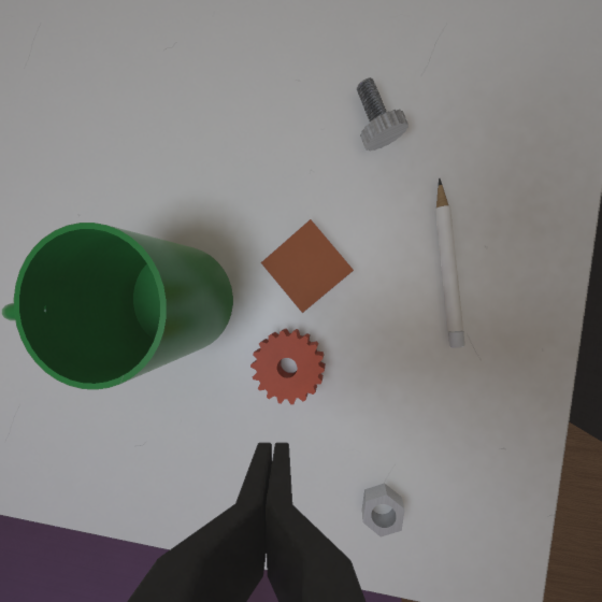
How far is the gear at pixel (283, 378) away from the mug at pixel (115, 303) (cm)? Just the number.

12.7

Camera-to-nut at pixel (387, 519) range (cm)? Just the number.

23.0

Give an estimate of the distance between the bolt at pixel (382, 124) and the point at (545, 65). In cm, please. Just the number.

11.6

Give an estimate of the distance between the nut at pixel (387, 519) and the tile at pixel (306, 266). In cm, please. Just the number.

18.3

